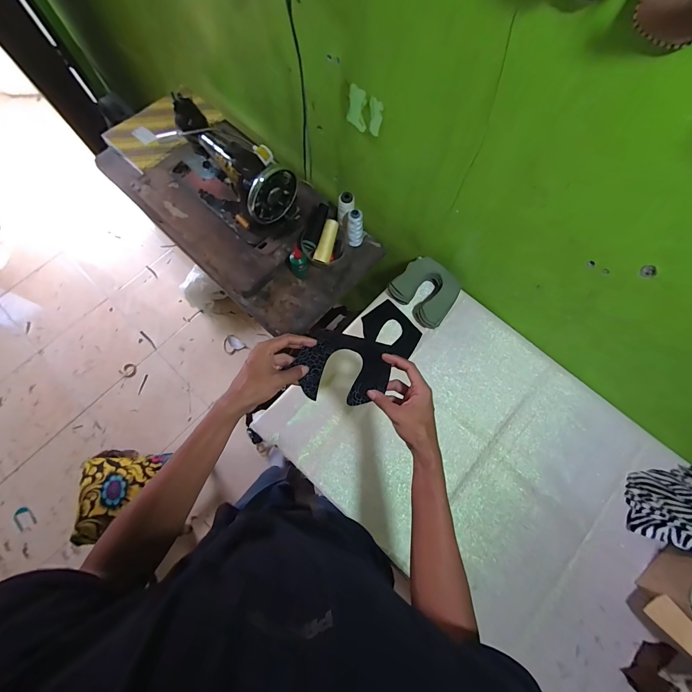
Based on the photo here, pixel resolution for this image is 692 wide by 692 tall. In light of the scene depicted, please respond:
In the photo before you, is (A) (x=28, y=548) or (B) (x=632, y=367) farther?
(A) (x=28, y=548)

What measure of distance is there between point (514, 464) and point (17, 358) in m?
2.12

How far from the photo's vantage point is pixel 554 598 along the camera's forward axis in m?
0.66

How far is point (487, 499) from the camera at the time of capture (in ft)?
2.37

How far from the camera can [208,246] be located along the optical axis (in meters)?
0.90

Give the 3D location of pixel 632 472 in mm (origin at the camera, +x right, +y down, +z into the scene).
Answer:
(631, 278, 732)

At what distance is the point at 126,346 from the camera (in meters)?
1.61

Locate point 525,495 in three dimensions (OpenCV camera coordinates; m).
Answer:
(0.396, 0.330, 0.729)

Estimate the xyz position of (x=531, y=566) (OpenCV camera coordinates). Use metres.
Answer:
(0.384, 0.455, 0.684)

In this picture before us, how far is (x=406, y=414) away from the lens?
477 millimetres

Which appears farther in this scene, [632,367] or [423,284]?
[423,284]

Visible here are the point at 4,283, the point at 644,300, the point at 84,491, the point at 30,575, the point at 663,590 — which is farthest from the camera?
the point at 4,283

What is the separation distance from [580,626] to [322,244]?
38.77 inches

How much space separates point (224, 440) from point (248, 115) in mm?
1065

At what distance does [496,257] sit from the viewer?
2.361 ft

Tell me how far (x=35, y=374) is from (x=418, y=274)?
1.81 m

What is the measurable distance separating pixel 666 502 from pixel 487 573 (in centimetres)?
38.3

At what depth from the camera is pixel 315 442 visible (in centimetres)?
76.5

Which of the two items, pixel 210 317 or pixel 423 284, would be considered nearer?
pixel 423 284

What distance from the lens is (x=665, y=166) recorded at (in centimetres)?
40.1

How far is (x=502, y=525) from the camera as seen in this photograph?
0.71m

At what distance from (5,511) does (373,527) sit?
1.60 meters

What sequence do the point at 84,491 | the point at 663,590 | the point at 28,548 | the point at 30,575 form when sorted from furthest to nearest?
the point at 28,548 > the point at 84,491 > the point at 663,590 > the point at 30,575
